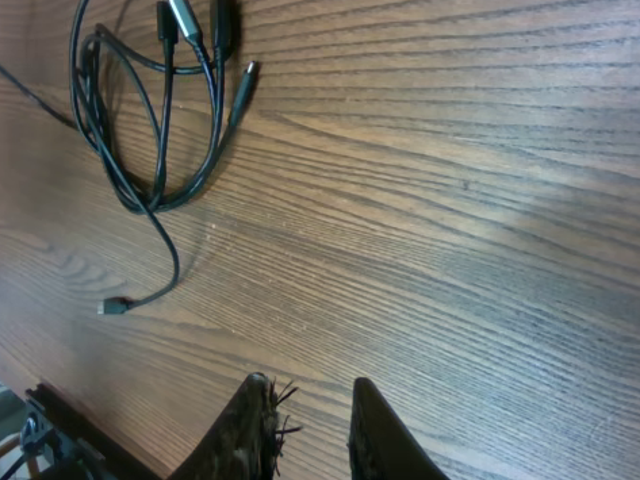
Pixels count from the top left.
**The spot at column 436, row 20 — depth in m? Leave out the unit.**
0.206

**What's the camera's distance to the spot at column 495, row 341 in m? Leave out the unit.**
0.224

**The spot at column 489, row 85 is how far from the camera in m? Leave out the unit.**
0.200

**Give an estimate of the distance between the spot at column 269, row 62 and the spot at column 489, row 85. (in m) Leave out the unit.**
0.129

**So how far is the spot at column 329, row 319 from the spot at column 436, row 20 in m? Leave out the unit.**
0.178

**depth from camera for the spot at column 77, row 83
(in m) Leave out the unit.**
0.350

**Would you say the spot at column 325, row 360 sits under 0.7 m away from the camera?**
Yes

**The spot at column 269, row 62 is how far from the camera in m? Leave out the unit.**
0.262

